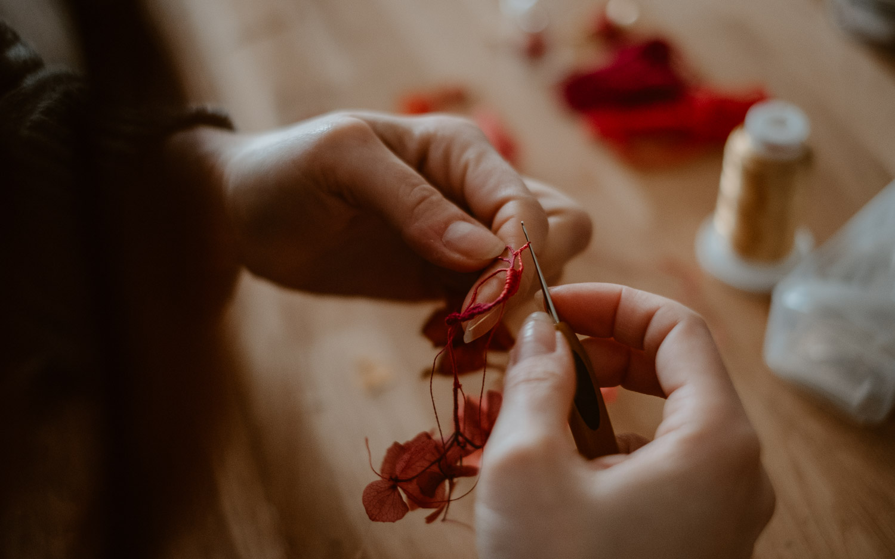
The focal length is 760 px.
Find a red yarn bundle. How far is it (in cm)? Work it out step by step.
Position in the image: (653, 103)
Edges: (561, 85), (742, 119)
Size in the image = √((742 − 561)² + (119 − 85)²) = 184 px
Actual size ≈ 10.0 cm
Depth = focal length × actual size / size in the image = 760 × 10.0 / 184 = 41.3 cm
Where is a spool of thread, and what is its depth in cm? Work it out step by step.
Position in the image: (759, 201)
Edges: (741, 287), (780, 101)
Size in the image = √((780 − 741)² + (287 − 101)²) = 190 px
Actual size ≈ 8.1 cm
Depth = focal length × actual size / size in the image = 760 × 8.1 / 190 = 32.4 cm
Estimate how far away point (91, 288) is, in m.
0.24
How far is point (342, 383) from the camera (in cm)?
25.1
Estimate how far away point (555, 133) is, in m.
0.41
